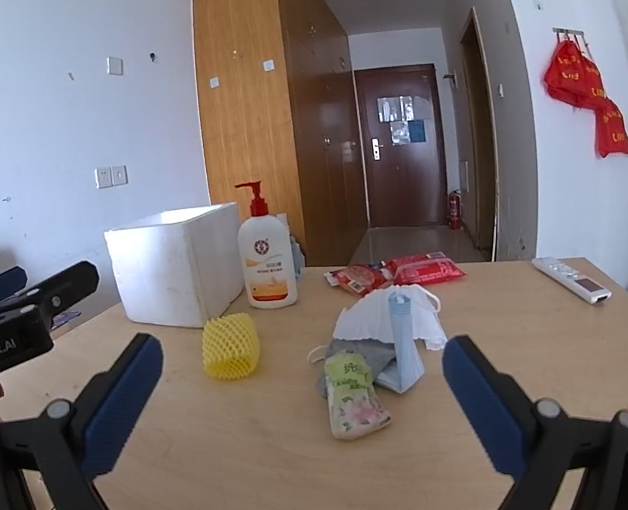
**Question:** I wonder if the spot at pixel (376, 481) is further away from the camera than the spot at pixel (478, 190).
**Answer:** no

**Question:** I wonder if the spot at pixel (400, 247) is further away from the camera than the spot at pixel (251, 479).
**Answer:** yes

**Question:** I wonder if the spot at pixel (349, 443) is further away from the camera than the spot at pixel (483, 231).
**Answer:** no

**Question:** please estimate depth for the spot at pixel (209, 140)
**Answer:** approx. 185 cm

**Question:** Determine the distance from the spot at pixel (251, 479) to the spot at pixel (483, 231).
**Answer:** approx. 311 cm

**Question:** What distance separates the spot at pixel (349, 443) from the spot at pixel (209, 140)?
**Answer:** approx. 192 cm

